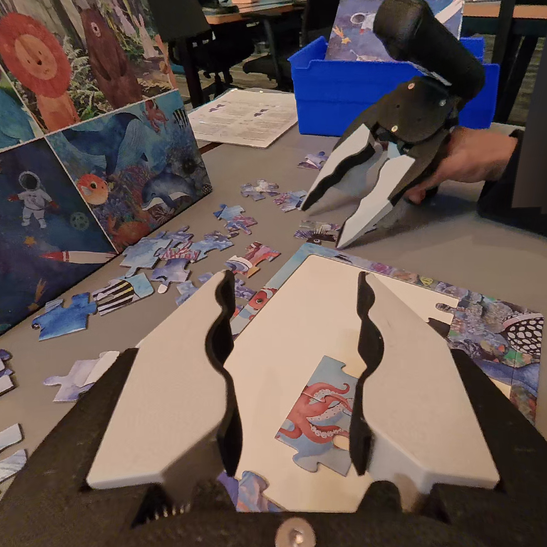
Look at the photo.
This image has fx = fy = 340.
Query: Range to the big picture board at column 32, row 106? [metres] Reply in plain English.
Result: 0.287 m, roughly.
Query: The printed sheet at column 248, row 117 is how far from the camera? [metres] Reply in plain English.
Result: I'd estimate 0.661 m.
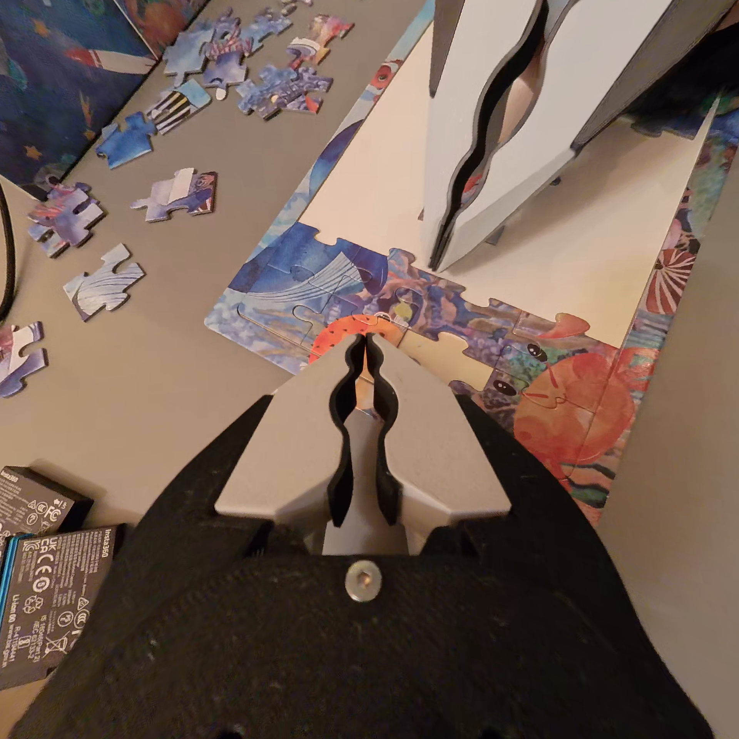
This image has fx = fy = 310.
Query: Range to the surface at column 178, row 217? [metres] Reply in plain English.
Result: 0.207 m, roughly.
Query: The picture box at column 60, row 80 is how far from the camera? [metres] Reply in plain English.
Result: I'd estimate 0.213 m.
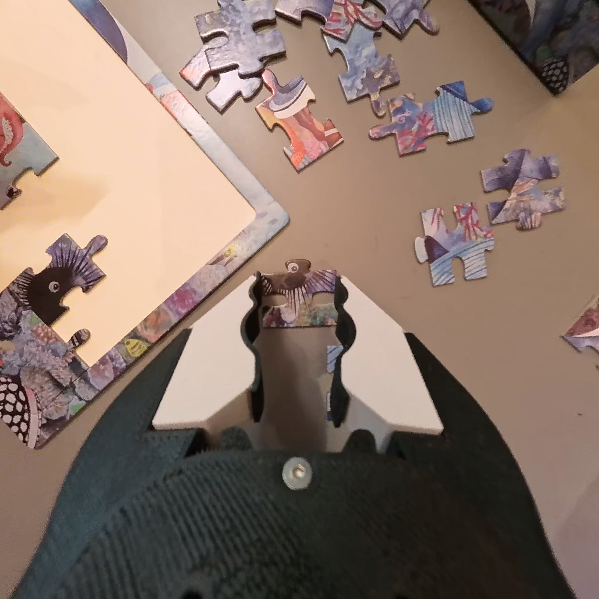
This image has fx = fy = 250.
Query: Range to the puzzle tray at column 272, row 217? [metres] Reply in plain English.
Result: 0.154 m, roughly.
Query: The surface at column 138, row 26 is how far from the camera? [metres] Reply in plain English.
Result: I'd estimate 0.151 m.
